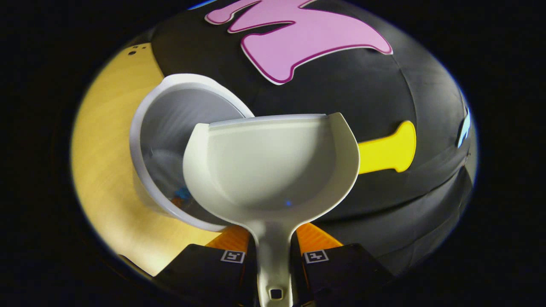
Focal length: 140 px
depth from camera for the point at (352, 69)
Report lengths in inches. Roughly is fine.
7 inches

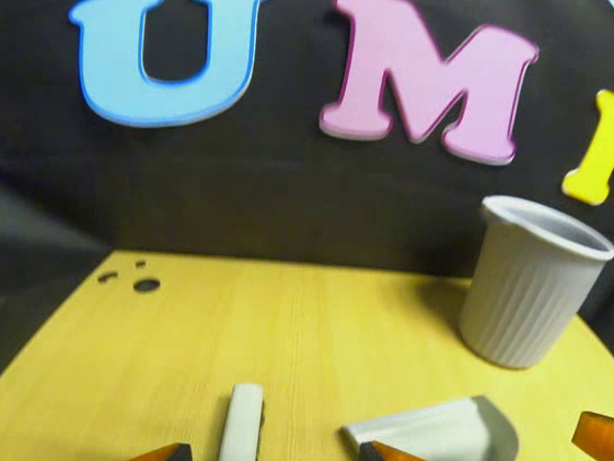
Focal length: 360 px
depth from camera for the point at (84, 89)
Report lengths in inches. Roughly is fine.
18 inches

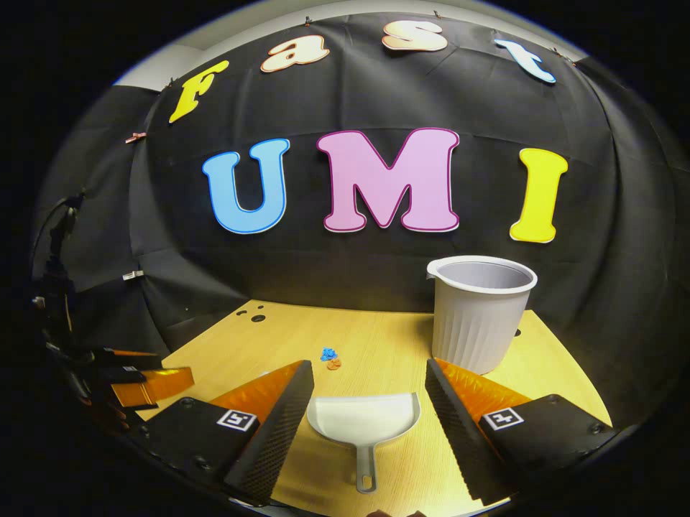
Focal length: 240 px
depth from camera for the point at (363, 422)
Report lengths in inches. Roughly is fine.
12 inches

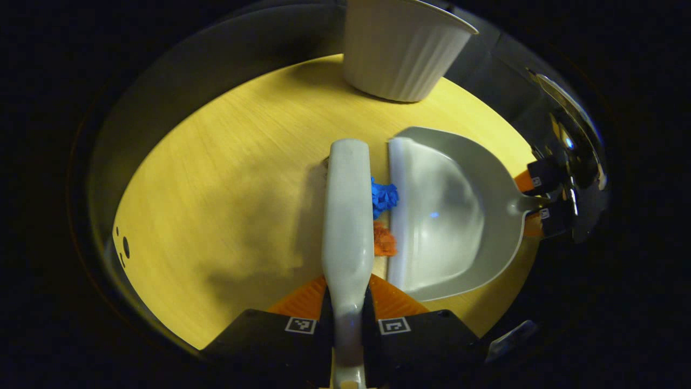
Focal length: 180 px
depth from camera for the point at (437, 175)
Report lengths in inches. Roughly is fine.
8 inches

